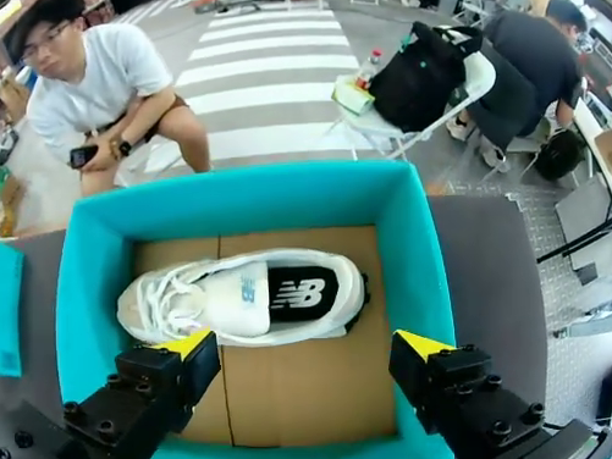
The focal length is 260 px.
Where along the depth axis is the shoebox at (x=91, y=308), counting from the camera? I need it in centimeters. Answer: 21.3
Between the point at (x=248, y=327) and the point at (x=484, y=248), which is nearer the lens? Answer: point at (x=248, y=327)
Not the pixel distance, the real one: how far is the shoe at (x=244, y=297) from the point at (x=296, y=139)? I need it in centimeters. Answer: 129.2
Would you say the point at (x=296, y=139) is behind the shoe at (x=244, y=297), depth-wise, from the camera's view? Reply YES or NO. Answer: YES
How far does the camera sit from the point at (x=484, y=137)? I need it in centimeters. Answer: 144.4
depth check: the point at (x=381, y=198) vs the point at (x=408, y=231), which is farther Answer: point at (x=381, y=198)
